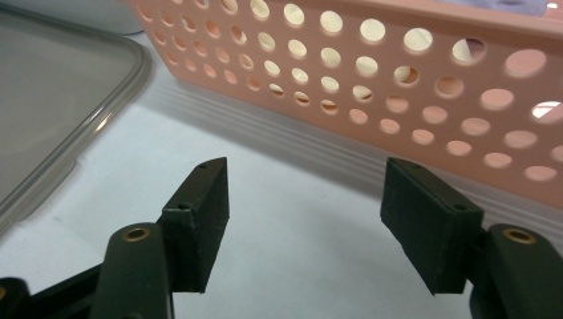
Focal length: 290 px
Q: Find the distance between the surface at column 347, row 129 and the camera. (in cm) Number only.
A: 15.0
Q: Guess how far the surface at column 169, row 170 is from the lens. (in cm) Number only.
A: 16.1
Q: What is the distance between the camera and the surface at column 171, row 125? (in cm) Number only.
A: 17.9
